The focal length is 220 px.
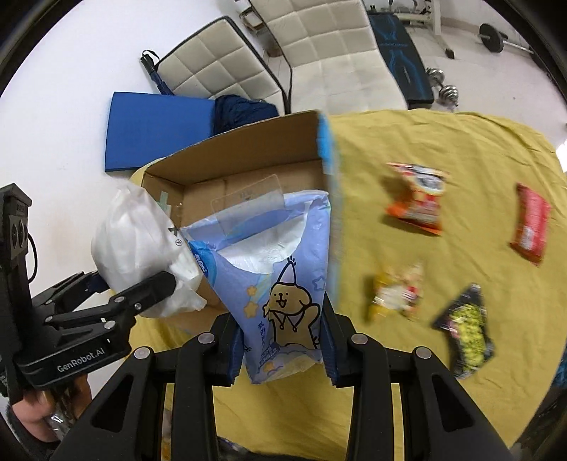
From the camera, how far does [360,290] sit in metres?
0.275

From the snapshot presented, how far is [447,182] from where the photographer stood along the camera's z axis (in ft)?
0.766

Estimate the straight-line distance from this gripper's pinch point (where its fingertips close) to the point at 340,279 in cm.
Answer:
17.7

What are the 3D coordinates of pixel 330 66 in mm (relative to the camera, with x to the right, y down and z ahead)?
(199, -722, 677)

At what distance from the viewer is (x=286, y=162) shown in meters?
0.322

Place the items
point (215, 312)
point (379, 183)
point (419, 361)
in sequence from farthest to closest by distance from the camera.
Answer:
point (215, 312)
point (379, 183)
point (419, 361)

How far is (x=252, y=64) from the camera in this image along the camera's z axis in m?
0.621

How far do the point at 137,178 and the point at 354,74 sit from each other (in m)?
0.857

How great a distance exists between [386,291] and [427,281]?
0.236ft

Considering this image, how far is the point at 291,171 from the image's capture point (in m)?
0.324

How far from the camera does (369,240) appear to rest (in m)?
0.277

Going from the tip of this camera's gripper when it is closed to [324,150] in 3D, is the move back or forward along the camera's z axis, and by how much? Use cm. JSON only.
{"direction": "forward", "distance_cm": 5.8}

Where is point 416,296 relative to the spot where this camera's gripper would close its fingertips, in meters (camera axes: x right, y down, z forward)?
(0.158, 0.030, 0.088)

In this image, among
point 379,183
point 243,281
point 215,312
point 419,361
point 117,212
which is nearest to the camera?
point 419,361

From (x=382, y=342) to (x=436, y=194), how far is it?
0.203m

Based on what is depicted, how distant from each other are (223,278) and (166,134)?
79.3 cm

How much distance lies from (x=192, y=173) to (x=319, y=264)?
0.354 metres

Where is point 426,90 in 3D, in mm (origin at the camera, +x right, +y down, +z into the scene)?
(786, -821, 778)

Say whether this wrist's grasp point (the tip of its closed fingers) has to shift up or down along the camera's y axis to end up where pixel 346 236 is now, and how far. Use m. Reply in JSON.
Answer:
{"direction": "up", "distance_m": 0.042}

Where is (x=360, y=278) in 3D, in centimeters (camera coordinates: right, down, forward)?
(10.5, 5.1, 27.7)

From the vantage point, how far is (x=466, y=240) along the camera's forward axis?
21.8 cm

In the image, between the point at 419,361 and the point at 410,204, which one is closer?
the point at 419,361

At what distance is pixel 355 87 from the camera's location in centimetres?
62.2

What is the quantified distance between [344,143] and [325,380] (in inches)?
13.82

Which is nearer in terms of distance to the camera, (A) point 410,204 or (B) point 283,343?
(B) point 283,343

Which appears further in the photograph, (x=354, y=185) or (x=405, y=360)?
(x=354, y=185)

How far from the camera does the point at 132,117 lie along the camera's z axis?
1.738 feet
